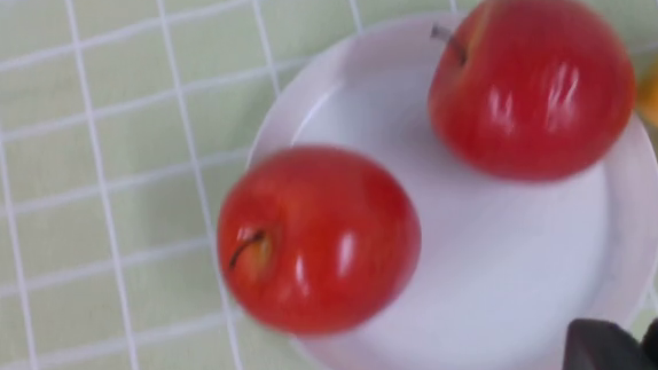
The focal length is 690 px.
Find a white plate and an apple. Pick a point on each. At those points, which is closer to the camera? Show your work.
White plate: at (521, 259), depth ≈ 32.5 cm
Apple: at (319, 227), depth ≈ 25.7 cm
Depths: 25.7 < 32.5
Closer: apple
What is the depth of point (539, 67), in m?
0.26
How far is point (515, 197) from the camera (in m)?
0.33
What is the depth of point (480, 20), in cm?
27.1
